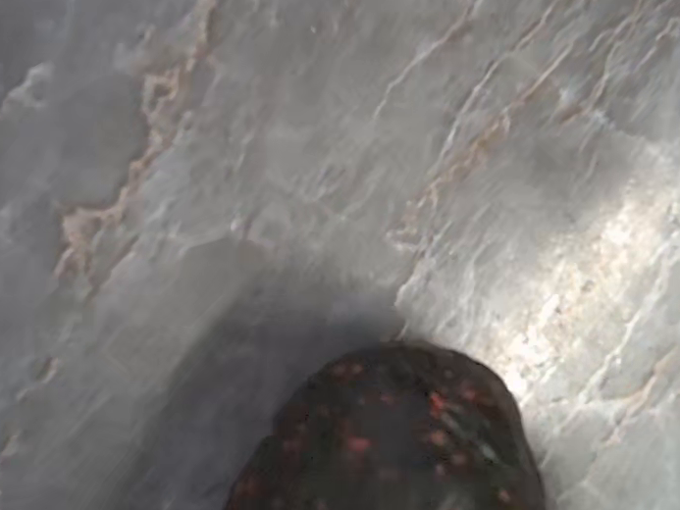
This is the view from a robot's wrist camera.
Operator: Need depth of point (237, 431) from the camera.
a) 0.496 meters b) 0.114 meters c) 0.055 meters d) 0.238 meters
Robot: b)
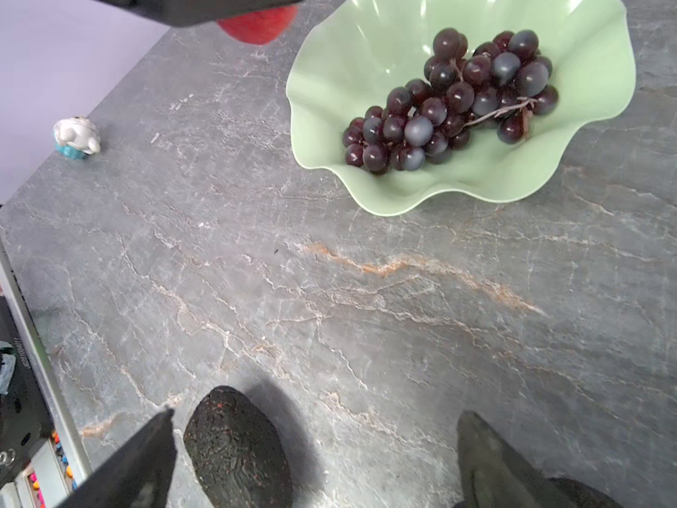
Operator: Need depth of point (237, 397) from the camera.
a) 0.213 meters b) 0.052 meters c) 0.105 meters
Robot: a)
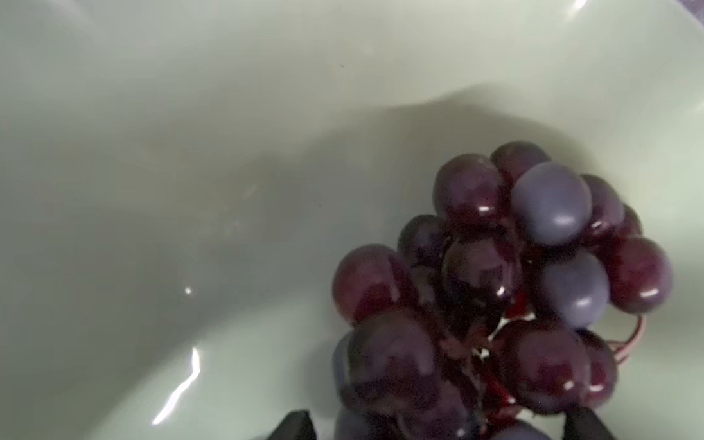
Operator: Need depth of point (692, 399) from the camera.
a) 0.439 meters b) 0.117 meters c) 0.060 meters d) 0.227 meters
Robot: b)
